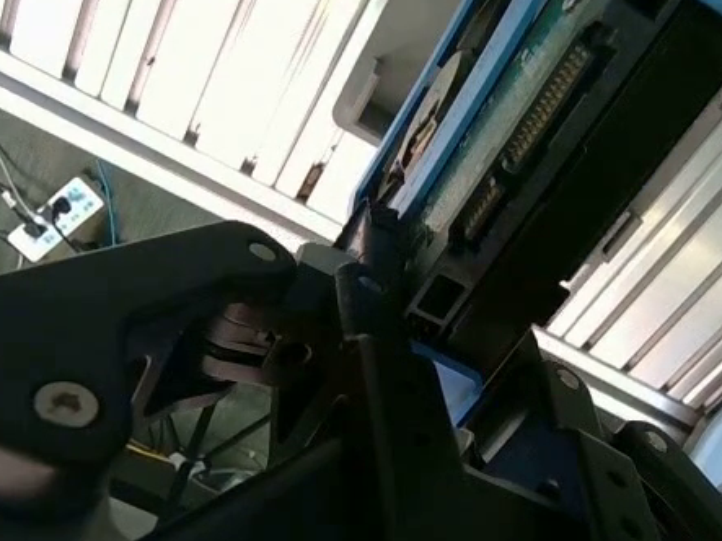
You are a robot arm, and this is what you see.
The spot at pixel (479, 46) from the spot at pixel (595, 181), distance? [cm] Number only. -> 7.3
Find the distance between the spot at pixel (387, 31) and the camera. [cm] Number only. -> 38.3
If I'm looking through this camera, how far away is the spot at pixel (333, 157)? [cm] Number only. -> 42.8
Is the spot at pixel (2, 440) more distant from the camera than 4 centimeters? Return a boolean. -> true
